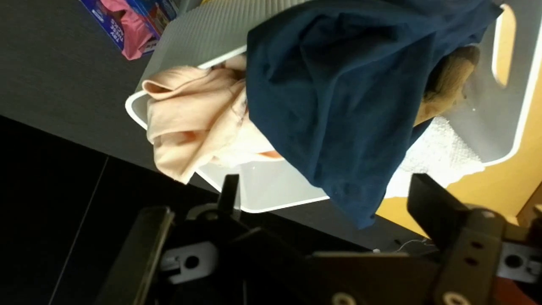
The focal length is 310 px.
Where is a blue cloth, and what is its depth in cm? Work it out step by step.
Location: (345, 54)
Endpoints: (269, 19), (417, 109)
Span in pixels = sqrt((417 - 269)**2 + (109 - 19)**2) = 173 px
True span ~ 13.2 cm
Depth = focal length * true span / span in pixels = 310 * 13.2 / 173 = 23.7 cm
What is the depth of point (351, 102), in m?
0.24
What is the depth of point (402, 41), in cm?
22.5
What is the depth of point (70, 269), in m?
1.60
